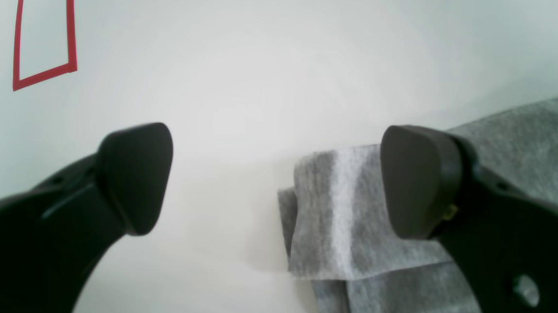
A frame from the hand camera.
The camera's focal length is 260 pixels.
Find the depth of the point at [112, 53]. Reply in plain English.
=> Roughly 24.4 centimeters.
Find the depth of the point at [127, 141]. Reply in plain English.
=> Roughly 7.6 centimeters.
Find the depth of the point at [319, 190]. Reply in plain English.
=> Roughly 16.0 centimeters.
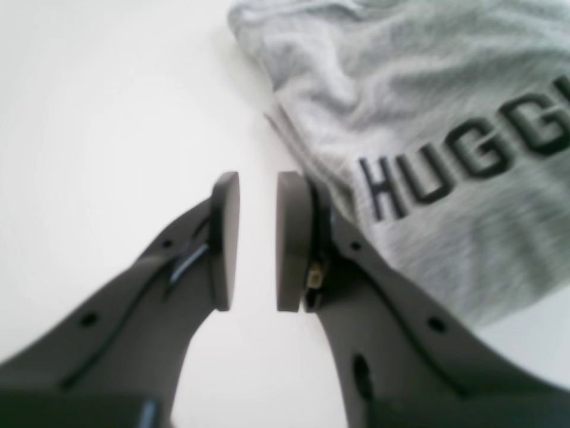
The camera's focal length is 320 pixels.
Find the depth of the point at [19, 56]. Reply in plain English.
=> Roughly 30.1 centimeters.
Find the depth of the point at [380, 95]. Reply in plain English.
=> Roughly 21.5 centimeters.
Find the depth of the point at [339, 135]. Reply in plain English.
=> Roughly 21.7 centimeters.
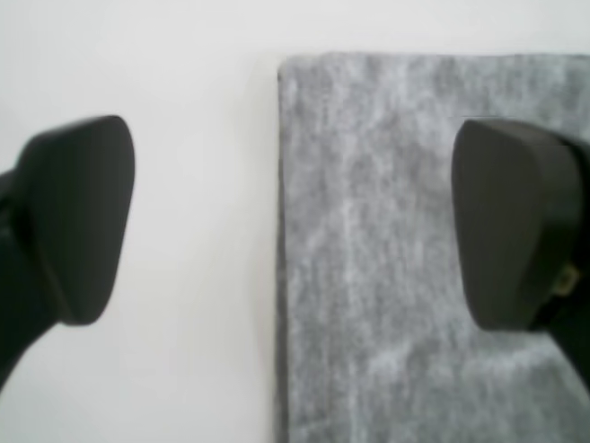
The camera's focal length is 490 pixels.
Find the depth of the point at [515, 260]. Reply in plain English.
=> Roughly 7.6 centimeters.
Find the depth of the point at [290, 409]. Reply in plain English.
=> Roughly 14.6 centimeters.
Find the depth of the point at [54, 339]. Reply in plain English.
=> Roughly 14.8 centimeters.
